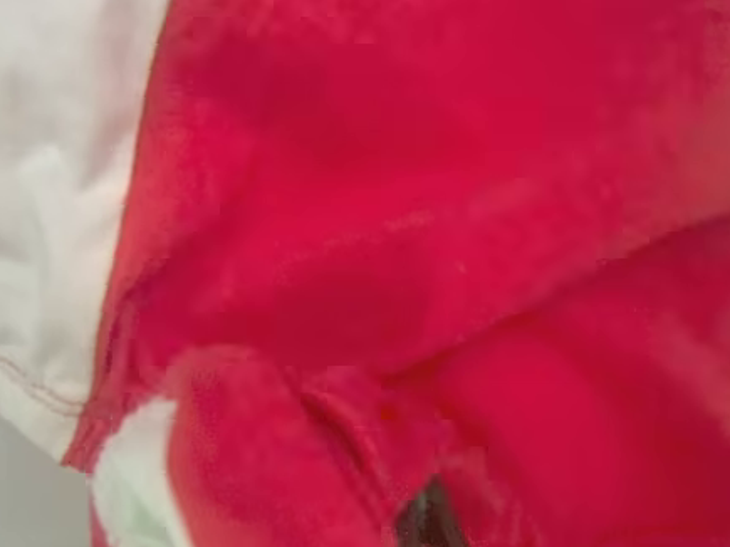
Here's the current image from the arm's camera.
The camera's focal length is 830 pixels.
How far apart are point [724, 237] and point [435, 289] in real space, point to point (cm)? 4.8 cm
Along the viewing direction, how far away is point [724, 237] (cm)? 13.0 cm
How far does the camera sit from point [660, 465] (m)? 0.124 m
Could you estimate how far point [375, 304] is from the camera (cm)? 11.9 cm
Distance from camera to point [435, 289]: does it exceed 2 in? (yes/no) yes
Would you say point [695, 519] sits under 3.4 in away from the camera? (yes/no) no
